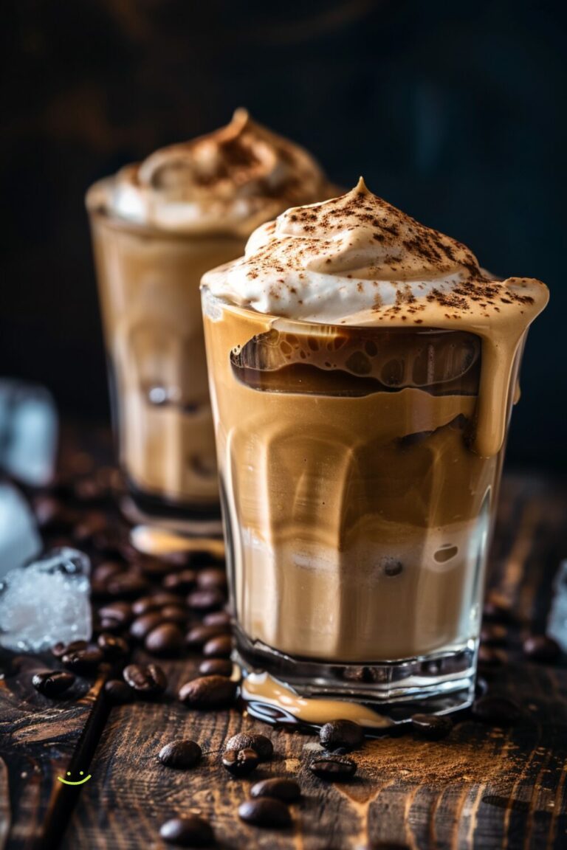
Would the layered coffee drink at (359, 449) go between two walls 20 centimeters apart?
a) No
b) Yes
b
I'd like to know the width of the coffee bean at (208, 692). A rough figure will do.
1 centimeter
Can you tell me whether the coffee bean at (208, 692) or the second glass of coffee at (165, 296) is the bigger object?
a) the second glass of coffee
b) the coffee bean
a
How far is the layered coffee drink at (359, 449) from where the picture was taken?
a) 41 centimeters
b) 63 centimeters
a
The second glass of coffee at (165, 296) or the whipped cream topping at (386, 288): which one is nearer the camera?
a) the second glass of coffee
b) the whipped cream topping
b
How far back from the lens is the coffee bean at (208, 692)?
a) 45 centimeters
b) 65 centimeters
a
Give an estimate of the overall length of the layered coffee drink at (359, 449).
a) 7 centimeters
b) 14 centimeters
b
